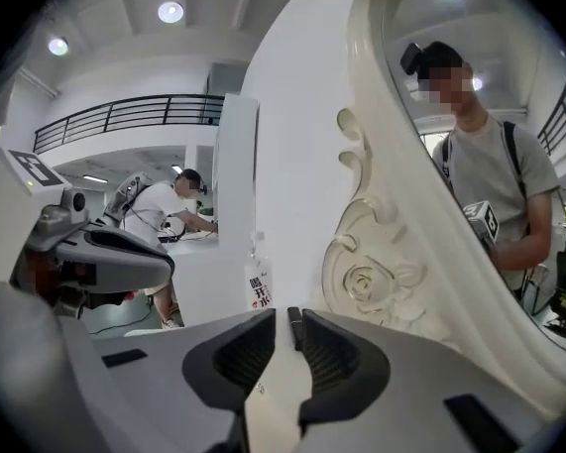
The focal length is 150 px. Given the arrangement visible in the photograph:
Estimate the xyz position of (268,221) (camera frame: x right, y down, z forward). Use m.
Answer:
(-0.077, -0.026, 0.765)

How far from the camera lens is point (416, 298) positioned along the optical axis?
0.107 meters

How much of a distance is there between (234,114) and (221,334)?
4.104 feet

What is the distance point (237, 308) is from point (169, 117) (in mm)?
3721

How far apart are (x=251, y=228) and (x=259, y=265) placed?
0.799 metres

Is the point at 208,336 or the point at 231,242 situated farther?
the point at 231,242

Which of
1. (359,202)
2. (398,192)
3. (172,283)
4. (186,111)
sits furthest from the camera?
(186,111)

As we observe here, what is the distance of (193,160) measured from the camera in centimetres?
255.1

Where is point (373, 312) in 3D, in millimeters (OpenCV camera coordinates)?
(107, 101, 144)

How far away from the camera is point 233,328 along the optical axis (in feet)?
0.229

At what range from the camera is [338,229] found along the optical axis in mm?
201

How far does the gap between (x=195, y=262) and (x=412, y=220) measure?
1095 mm

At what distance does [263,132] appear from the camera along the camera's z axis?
0.854 metres

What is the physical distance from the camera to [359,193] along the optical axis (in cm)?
16.9

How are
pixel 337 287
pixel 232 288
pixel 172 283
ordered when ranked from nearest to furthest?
pixel 337 287 < pixel 172 283 < pixel 232 288

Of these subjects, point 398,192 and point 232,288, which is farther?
point 232,288

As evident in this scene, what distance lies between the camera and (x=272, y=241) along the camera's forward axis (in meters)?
0.716

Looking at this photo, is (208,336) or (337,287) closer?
(208,336)

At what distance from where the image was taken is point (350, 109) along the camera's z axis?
0.520 ft

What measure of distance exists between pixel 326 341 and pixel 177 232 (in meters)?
2.477

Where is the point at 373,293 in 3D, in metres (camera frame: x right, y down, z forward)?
(0.101, 0.075, 0.142)

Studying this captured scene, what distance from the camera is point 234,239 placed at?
3.333 feet

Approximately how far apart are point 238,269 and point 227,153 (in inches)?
32.18
